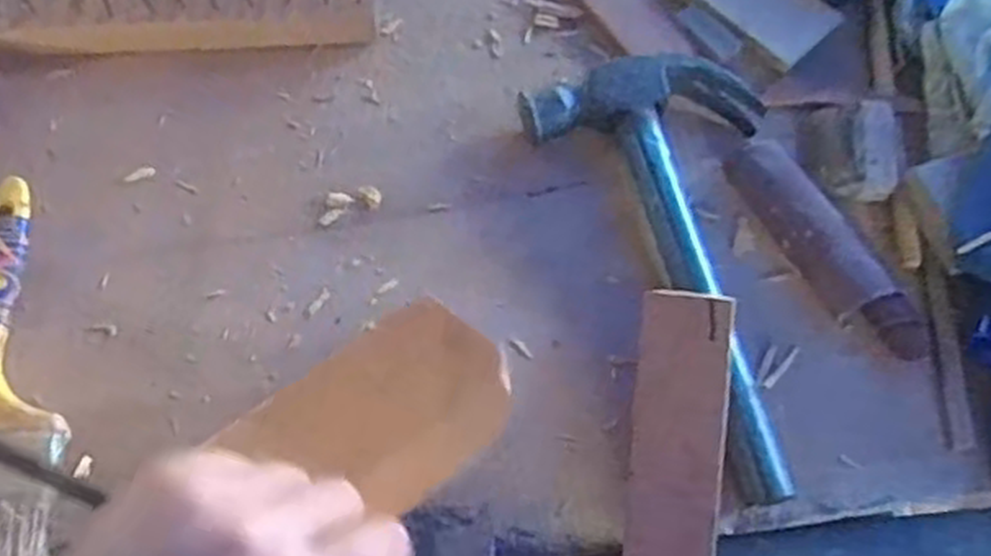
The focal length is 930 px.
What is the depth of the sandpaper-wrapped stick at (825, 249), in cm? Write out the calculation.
Opposite edges: (742, 143), (914, 360)
Physical span: about 13.7 cm
Span in the image = sqrt((914 - 742)^2 + (360 - 143)^2) = 277 px
Depth = focal length * physical span / span in the image = 930 * 13.7 / 277 = 46.0 cm
